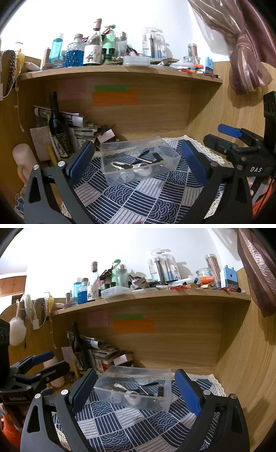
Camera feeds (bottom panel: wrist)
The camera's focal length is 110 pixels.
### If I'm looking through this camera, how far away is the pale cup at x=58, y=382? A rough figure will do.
395 millimetres

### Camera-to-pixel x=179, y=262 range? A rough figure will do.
346 millimetres

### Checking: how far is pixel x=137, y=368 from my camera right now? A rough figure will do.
424 millimetres

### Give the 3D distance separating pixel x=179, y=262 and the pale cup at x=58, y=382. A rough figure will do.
801 millimetres

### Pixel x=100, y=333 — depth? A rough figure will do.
573 millimetres

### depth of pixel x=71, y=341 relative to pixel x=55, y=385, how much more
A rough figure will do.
123 millimetres

